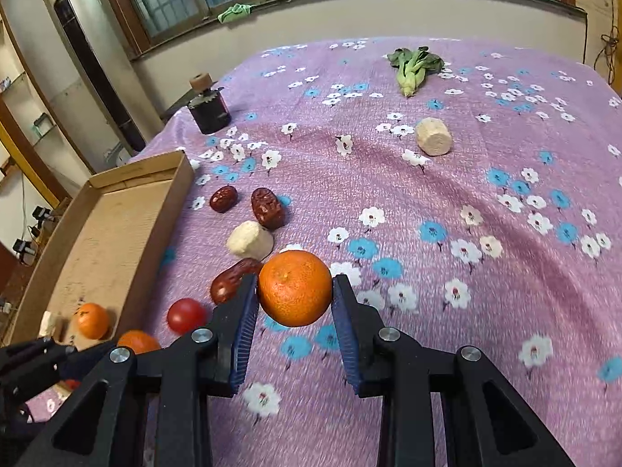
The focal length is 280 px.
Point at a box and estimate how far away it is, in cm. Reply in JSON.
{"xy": [104, 250], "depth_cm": 28.7}
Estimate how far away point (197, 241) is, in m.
0.266
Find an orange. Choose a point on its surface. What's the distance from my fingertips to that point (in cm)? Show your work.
Where the fingertips would meet: pixel (295, 287), depth: about 12.9 cm
Orange: pixel (294, 281), depth: about 11.0 cm
Forward = object depth - fingertip depth = 11.0 - 12.9 = -1.9 cm
Right of the fingertips: about -0.1 cm
Down from the fingertips: about -0.8 cm
Distance = sqrt(forward^2 + right^2 + down^2) = sqrt((-1.9)^2 + (-0.1)^2 + (-0.8)^2) = 2.1 cm
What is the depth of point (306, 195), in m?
0.265
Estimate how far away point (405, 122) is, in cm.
30.2
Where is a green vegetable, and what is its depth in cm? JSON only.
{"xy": [413, 65], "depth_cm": 35.8}
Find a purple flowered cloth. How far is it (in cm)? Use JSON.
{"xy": [511, 246], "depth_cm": 15.8}
